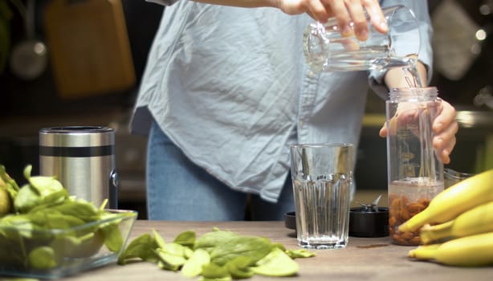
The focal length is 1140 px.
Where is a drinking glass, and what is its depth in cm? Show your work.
Location: (366, 50)
Endpoints: (304, 52), (418, 36)
Size in pixels = sqrt((418 - 304)^2 + (52 - 36)^2) = 115 px
Physical size: about 15.5 cm
Depth = focal length * physical size / size in pixels = 1140 * 15.5 / 115 = 153.7 cm
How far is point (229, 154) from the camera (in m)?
1.818
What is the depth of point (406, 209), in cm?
143.1
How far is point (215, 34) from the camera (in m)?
1.818
